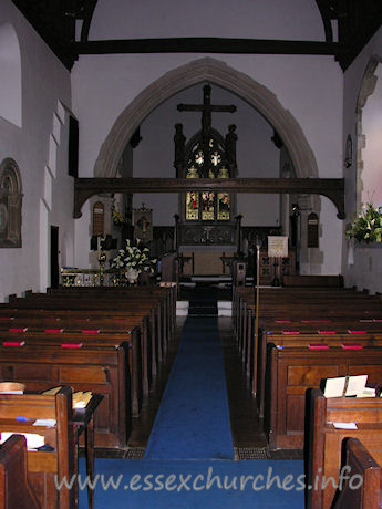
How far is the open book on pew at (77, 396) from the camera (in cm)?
277.8
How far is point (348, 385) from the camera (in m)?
2.883
